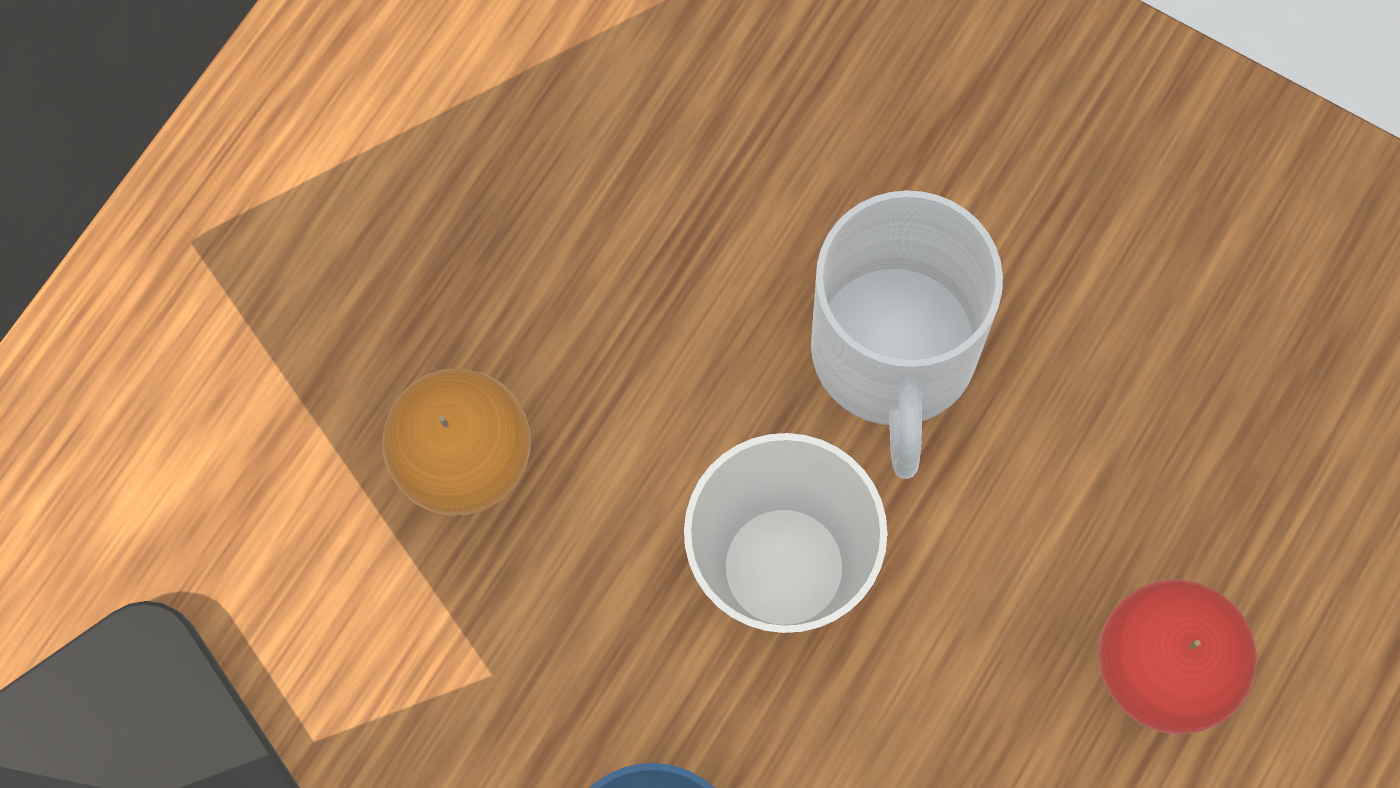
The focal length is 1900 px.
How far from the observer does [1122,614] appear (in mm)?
813

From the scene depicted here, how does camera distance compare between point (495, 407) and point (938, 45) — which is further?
point (938, 45)

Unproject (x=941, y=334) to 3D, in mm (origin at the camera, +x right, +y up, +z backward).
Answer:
(114, 28, -893)

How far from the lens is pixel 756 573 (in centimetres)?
86.5

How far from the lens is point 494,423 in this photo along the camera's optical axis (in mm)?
834

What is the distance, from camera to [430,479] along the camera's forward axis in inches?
32.73

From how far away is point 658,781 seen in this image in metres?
0.830

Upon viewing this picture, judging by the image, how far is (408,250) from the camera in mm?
918

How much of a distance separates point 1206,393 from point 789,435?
0.217m

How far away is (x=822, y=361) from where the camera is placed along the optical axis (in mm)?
862

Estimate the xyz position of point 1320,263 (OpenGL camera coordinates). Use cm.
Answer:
(29.5, 6.2, -90.0)

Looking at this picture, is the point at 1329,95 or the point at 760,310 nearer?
the point at 760,310

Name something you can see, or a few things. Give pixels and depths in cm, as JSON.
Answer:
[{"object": "mug", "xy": [903, 307], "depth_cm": 89.7}]

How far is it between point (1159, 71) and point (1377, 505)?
0.234 m

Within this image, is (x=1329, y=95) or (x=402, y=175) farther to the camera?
(x=1329, y=95)

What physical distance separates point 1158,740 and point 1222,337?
0.630 feet

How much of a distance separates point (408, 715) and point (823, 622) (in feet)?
0.675

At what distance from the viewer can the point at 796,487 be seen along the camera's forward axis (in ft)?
2.774
